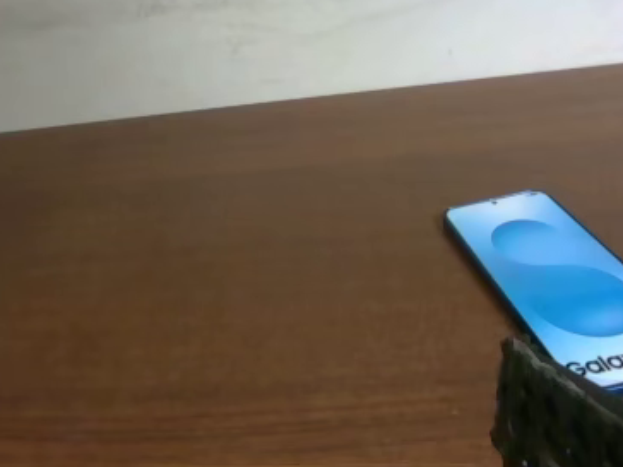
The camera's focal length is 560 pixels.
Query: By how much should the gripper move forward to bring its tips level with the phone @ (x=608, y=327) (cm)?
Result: Something like 15.0 cm.
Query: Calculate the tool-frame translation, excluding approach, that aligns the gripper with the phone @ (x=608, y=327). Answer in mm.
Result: Go 187 mm to the right and 123 mm down.
